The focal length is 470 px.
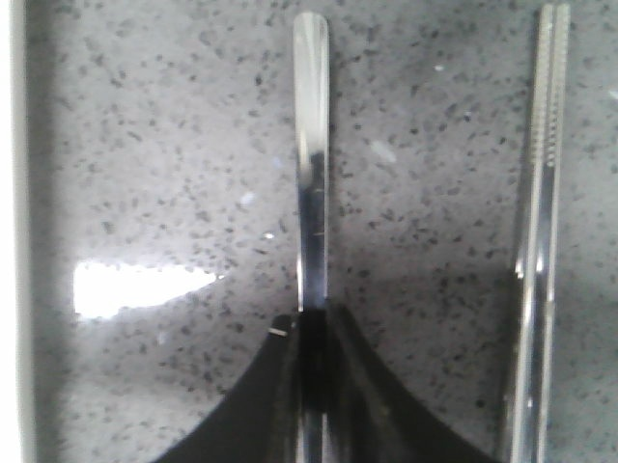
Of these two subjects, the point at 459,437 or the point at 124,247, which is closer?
the point at 459,437

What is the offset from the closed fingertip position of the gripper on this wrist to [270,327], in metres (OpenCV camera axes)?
(-0.012, -0.003, 0.010)

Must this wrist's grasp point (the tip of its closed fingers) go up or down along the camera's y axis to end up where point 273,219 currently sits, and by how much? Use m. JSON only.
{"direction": "up", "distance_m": 0.032}

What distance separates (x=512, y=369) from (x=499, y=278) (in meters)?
0.025

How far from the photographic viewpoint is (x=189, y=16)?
0.392ft

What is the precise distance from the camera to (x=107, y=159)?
122mm

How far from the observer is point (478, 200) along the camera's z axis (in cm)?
12.5

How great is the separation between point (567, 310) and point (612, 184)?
3.5 centimetres

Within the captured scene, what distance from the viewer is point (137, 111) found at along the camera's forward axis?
12.1cm

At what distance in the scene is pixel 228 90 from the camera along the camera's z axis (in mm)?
121

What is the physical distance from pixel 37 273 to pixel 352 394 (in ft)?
0.294

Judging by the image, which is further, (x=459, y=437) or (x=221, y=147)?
(x=221, y=147)

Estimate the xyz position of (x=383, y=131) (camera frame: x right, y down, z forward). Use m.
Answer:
(0.020, -0.023, 0.123)

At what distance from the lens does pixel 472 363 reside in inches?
5.06

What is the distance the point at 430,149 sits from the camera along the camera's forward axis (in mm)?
123

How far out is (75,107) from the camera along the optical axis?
121mm

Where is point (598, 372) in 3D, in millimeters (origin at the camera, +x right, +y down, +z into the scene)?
(79, 41, 129)

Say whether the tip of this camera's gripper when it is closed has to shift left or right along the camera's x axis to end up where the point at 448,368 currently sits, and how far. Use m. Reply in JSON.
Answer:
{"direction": "right", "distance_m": 0.035}

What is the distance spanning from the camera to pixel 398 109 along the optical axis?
12.2 centimetres

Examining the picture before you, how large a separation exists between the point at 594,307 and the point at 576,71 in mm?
62

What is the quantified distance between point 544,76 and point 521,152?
0.064 ft

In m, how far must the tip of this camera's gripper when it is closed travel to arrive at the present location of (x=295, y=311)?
0.014

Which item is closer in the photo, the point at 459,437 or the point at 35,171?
the point at 459,437

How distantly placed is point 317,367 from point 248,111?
0.065 metres

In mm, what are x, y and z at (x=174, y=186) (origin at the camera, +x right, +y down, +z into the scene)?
(-34, -9, 123)
